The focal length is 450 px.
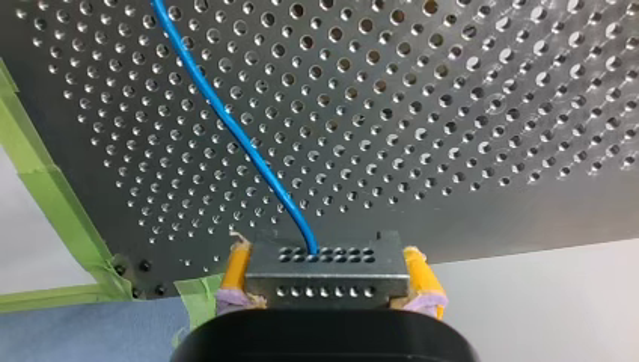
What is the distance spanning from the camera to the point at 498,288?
0.385 m

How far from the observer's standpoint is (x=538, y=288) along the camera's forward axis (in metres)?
0.378

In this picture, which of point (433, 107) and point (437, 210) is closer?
point (433, 107)

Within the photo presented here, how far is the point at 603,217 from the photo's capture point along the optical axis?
33.4 centimetres

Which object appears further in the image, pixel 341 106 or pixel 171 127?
pixel 171 127

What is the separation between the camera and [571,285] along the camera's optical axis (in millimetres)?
372

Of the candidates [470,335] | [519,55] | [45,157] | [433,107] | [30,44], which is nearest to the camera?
[519,55]

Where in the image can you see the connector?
[324, 285]

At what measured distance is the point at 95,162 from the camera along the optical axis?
0.377 m

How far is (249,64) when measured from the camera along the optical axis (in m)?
0.313

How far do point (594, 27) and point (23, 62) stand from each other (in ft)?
1.282

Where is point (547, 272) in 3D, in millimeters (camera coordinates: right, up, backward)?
(183, -63, -368)

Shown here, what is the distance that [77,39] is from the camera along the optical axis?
32.5cm

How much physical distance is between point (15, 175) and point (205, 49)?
22.4 cm

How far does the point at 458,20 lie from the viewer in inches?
10.99

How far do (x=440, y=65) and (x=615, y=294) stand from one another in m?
0.243

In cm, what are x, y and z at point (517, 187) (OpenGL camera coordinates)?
(14.3, 0.4, -33.1)

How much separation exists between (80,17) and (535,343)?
454 millimetres
